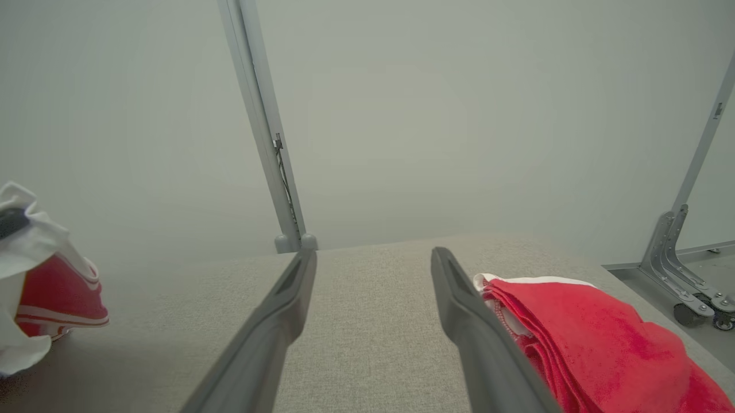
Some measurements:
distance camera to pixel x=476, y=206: 0.72 m
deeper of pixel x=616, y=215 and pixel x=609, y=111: Pixel x=616, y=215
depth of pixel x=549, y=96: 0.60 m
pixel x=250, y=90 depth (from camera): 0.61 m
